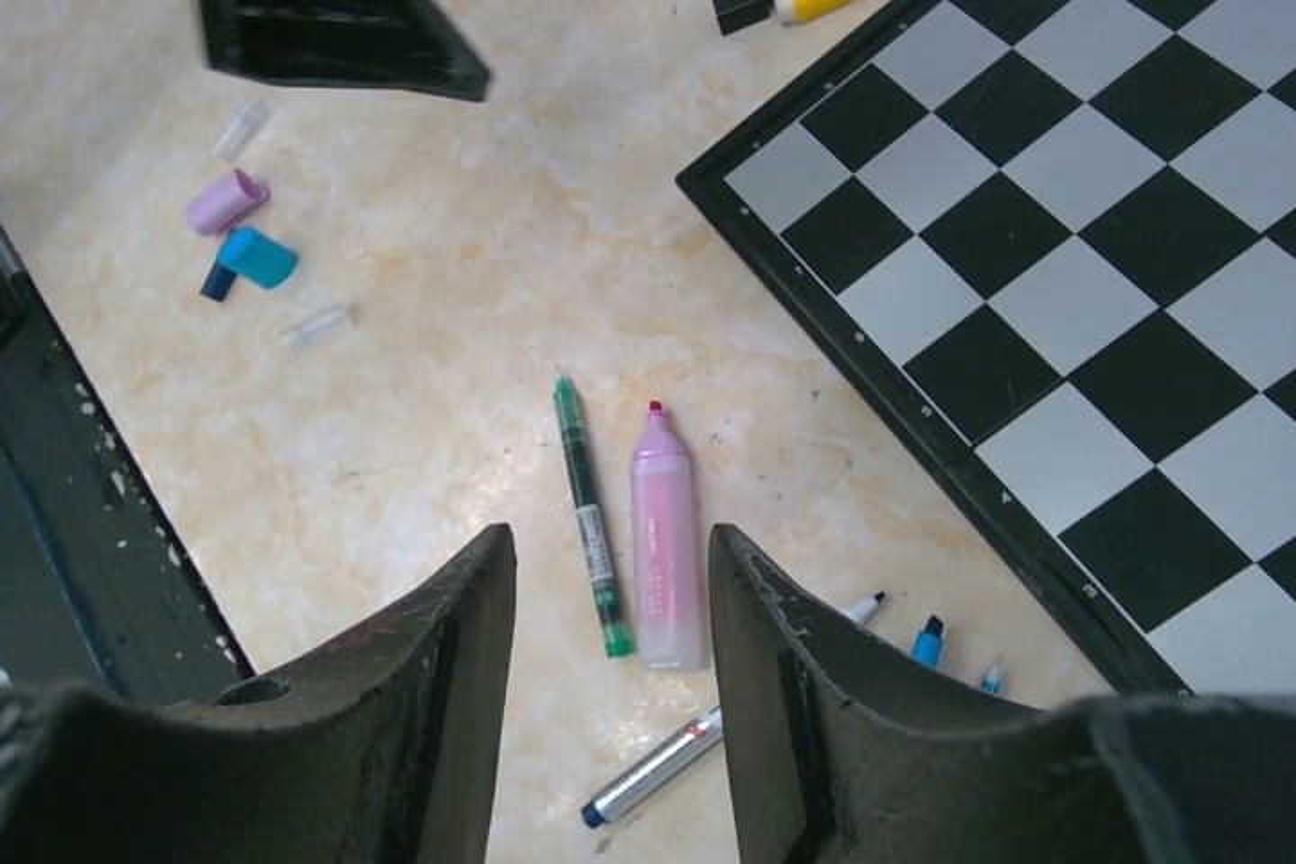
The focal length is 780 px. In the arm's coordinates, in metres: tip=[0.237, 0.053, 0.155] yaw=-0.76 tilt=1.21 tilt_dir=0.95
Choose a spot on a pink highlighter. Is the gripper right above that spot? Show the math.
Pink highlighter: at (668, 616)
Going straight down, the gripper lands at: (759, 613)
Error right in the image ≈ -0.030 m
Error up in the image ≈ -0.001 m
Image right, in the arm's axes = (cos(yaw), sin(yaw)) = (cos(-0.76), sin(-0.76)) = (0.725, -0.689)
Image up, in the arm's axes = (-sin(yaw), cos(yaw)) = (0.689, 0.725)
Move = error right · image right + error up · image up = -0.030 · (0.725, -0.689) + (-0.001) · (0.689, 0.725) = (-0.022, 0.020) m
Goal = tip + move = (0.237, 0.053) + (-0.022, 0.020) = (0.215, 0.073) m
Distance to move = √((-0.022)² + 0.020²) = 0.030 m
Lined up (within 0.02 m)? 0.030 ≥ 0.02, so no
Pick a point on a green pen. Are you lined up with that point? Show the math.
Green pen: at (573, 436)
Going straight down, the gripper lands at: (759, 613)
Error right in the image ≈ -0.072 m
Error up in the image ≈ 0.072 m
Image right, in the arm's axes = (cos(yaw), sin(yaw)) = (cos(-0.76), sin(-0.76)) = (0.725, -0.689)
Image up, in the arm's axes = (-sin(yaw), cos(yaw)) = (0.689, 0.725)
Move = error right · image right + error up · image up = -0.072 · (0.725, -0.689) + 0.072 · (0.689, 0.725) = (-0.003, 0.102) m
Goal = tip + move = (0.237, 0.053) + (-0.003, 0.102) = (0.234, 0.155) m
Distance to move = √((-0.003)² + 0.102²) = 0.102 m
Lined up (within 0.02 m)? 0.102 ≥ 0.02, so no
